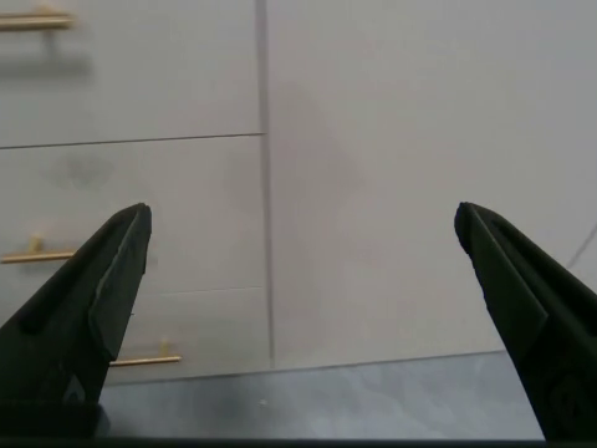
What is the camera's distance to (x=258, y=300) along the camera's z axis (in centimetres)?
56.5

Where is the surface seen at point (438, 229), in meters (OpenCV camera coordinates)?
(0.170, 0.007, 0.501)

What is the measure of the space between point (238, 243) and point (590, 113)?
1.250 feet

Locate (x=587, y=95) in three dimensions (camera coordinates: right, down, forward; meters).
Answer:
(0.265, -0.118, 0.382)

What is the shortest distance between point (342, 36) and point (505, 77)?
0.499ft

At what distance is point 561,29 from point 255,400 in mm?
686

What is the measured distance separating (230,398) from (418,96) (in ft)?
2.015

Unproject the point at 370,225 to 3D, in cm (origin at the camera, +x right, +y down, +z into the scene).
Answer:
(8.3, 0.2, 47.9)

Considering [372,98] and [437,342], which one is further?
[437,342]

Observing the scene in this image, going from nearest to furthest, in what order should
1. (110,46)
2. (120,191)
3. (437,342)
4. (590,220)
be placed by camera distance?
(110,46)
(120,191)
(590,220)
(437,342)

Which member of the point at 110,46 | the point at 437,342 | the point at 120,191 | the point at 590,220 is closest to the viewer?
the point at 110,46

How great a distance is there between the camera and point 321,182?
419 millimetres

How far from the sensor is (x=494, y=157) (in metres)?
0.422

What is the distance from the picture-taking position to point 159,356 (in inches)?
25.56

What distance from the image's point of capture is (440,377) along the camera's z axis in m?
0.750

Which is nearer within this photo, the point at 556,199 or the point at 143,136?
the point at 143,136

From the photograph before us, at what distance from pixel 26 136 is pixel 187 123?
5.51 inches

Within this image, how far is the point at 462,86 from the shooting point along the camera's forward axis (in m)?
0.356

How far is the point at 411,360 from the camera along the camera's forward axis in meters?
0.769

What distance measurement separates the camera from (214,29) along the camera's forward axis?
293 millimetres

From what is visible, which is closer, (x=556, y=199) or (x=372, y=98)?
(x=372, y=98)

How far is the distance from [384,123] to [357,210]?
0.113 metres

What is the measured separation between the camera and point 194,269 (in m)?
0.502
